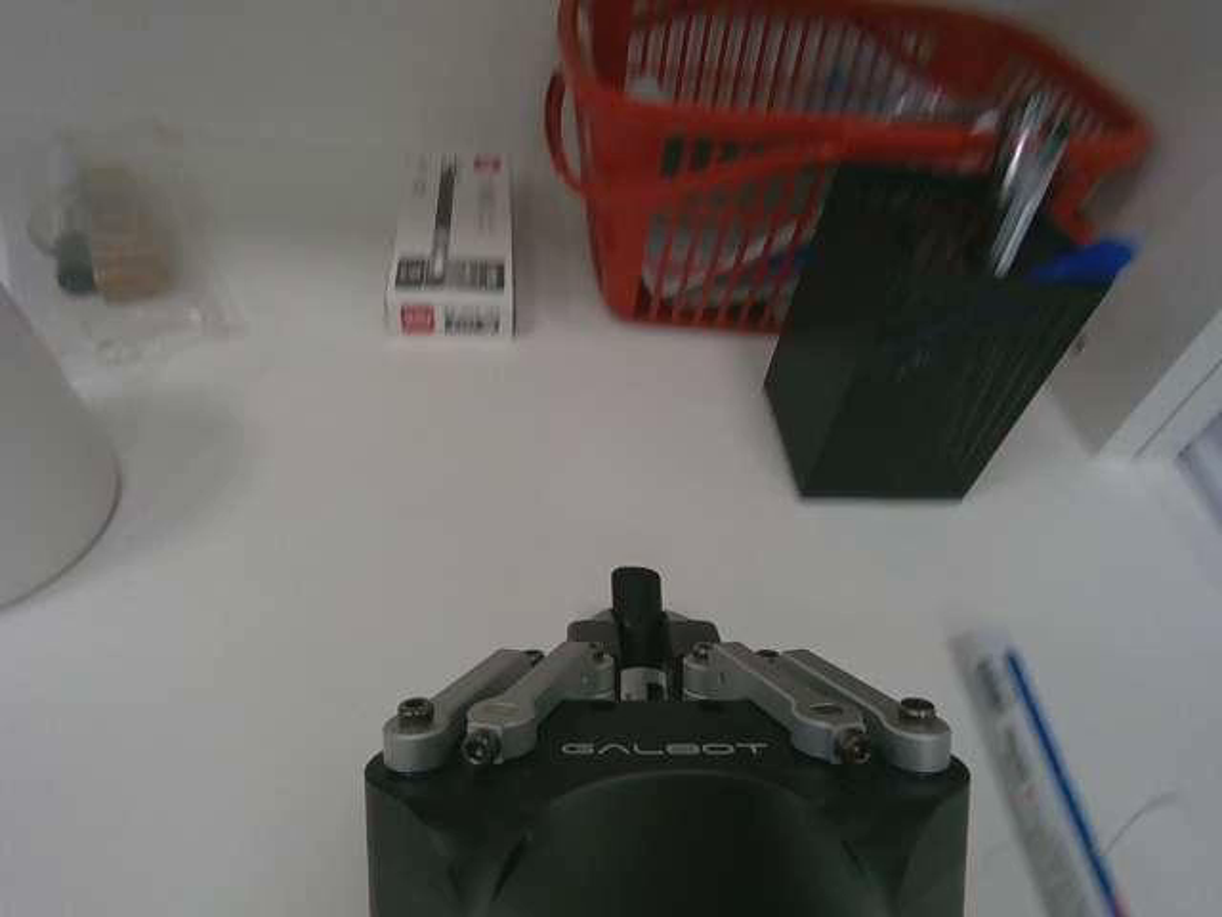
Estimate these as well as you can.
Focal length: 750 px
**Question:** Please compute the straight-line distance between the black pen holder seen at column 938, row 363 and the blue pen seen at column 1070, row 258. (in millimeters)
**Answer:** 50 mm

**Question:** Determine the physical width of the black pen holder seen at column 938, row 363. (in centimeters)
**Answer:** 9.6 cm

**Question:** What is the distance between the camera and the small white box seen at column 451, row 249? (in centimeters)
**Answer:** 34.9 cm

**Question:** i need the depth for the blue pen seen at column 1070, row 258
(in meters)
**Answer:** 0.237 m

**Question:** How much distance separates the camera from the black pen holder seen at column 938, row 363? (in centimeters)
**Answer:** 25.3 cm

